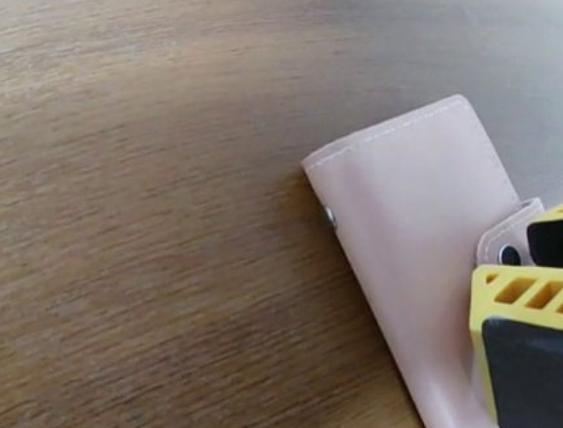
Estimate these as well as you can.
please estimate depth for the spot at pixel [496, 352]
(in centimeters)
11.3
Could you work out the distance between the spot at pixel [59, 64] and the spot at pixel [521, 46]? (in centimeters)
19.1
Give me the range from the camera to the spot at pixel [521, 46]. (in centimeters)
22.1
